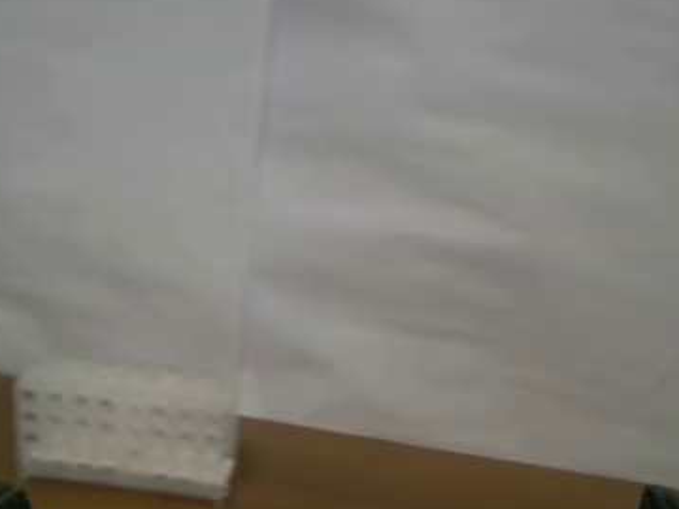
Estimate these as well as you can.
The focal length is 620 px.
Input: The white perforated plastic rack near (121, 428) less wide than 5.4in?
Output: Yes.
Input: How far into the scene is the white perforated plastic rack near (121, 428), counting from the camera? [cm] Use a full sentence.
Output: The z-distance from the camera to the white perforated plastic rack near (121, 428) is 51.5cm.
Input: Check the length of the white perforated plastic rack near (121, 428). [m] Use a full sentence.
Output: The physical length of the white perforated plastic rack near (121, 428) comes to roughly 0.190m.
